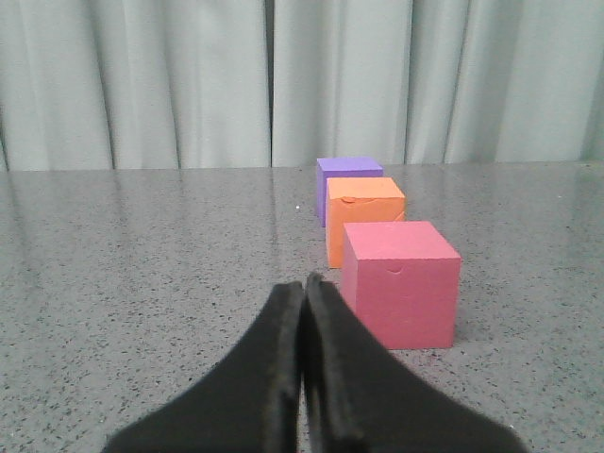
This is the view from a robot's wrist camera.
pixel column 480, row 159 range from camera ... 750 mm
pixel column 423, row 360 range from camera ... 268 mm
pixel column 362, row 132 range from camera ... 721 mm
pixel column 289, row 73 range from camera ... 676 mm
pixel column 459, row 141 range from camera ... 734 mm
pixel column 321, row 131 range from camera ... 729 mm
